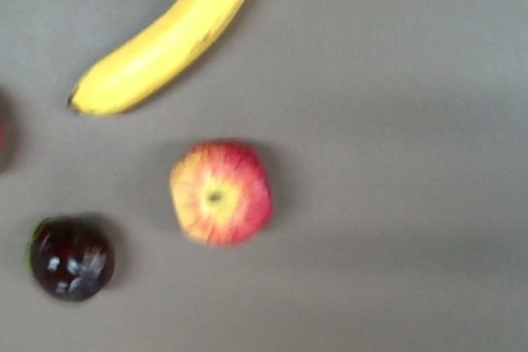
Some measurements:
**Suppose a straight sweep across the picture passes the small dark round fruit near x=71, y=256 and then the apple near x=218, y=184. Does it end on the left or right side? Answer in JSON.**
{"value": "right"}

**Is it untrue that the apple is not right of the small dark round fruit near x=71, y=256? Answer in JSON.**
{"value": "yes"}

